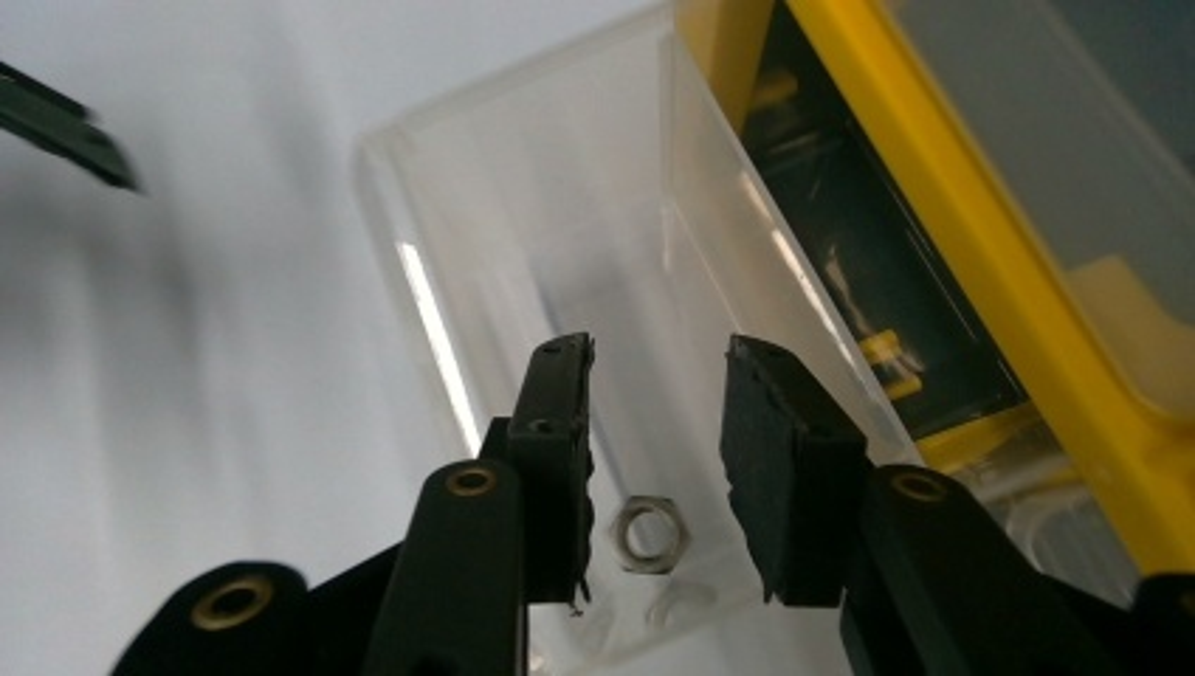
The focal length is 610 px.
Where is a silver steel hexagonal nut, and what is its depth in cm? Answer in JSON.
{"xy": [649, 564], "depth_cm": 17.2}
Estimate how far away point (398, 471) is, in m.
0.216
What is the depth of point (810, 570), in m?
0.076
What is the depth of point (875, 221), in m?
0.217
